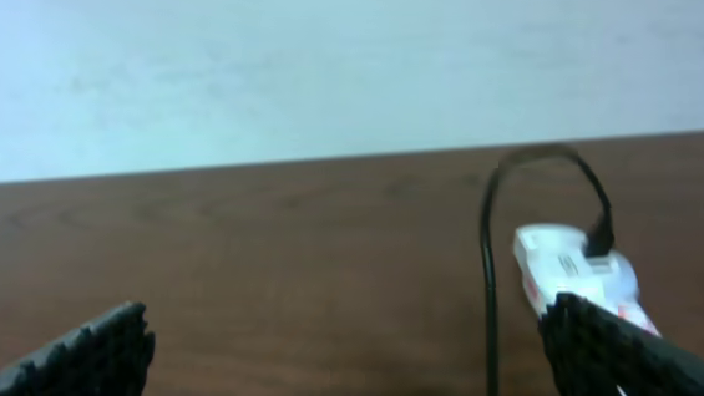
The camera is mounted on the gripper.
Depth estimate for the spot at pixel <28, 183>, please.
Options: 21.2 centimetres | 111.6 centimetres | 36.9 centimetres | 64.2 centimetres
64.2 centimetres
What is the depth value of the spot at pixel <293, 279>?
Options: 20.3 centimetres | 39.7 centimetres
39.7 centimetres
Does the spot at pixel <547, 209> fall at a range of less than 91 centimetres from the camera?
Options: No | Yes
Yes
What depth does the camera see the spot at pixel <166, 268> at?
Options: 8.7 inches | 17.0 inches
17.0 inches
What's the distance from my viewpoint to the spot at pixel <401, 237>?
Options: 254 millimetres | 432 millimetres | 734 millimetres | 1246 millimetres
432 millimetres
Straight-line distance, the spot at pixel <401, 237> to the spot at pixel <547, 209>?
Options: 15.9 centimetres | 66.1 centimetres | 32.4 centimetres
15.9 centimetres
